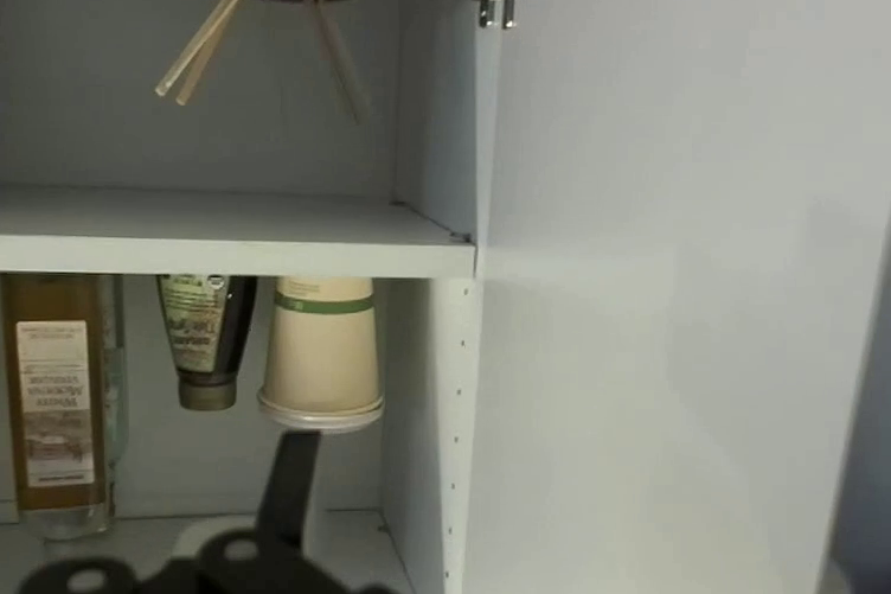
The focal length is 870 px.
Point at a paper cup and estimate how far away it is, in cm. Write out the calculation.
Position in the image: (324, 353)
Opposite edges: (267, 353), (378, 355)
Apparent size = sqrt((378 - 267)**2 + (355 - 353)**2) = 111 px
Real size ~ 7.5 cm
Distance from the camera = focal length * real size / apparent size = 870 * 7.5 / 111 = 58.8 cm
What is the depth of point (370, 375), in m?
0.600
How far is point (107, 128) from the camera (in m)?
0.675
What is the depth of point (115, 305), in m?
0.662
